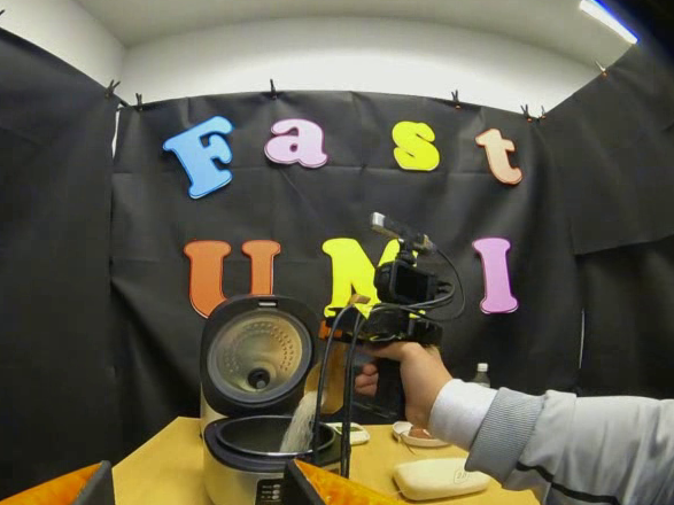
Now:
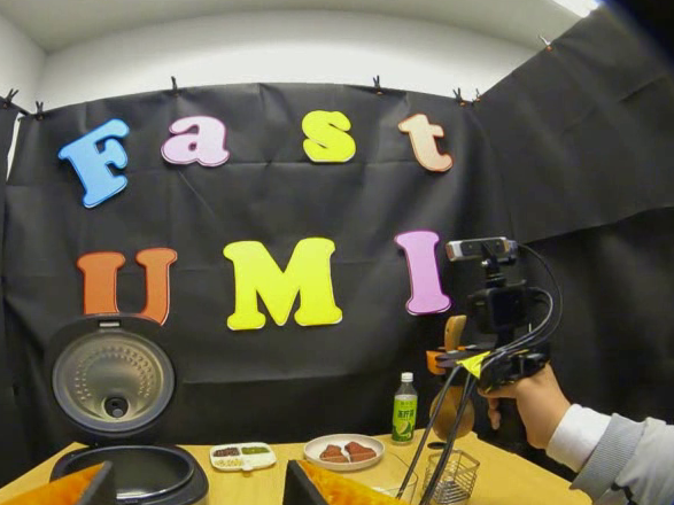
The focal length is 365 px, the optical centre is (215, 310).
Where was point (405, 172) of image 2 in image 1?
[482, 183]
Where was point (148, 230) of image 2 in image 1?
[252, 222]
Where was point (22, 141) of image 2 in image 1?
[124, 131]
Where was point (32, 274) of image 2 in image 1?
[139, 259]
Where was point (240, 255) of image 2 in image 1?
[337, 251]
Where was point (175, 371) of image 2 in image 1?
[312, 348]
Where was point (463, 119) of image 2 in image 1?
[530, 136]
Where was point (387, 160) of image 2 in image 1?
[466, 170]
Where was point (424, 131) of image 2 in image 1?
[497, 145]
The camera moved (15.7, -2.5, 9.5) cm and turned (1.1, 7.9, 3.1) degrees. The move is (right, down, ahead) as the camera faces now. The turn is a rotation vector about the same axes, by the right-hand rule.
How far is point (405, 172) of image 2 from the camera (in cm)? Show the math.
In image 1: (482, 183)
Lens distortion: too large to triangulate
Depth by eye: about 102.5 cm
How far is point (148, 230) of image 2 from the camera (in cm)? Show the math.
In image 1: (252, 222)
Lens distortion: too large to triangulate
Depth by eye: about 109.4 cm
